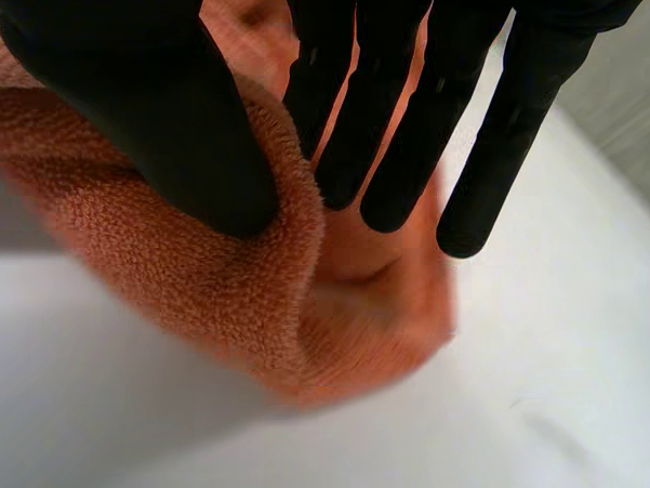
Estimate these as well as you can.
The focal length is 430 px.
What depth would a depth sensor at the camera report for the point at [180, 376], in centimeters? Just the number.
12.3

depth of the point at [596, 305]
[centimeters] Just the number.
28.9

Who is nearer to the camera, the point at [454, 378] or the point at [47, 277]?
point at [47, 277]

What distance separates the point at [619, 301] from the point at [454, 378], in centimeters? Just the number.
21.8

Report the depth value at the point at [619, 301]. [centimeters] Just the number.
31.7

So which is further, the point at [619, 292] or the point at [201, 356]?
point at [619, 292]

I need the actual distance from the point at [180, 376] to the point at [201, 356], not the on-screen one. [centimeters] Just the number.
0.8

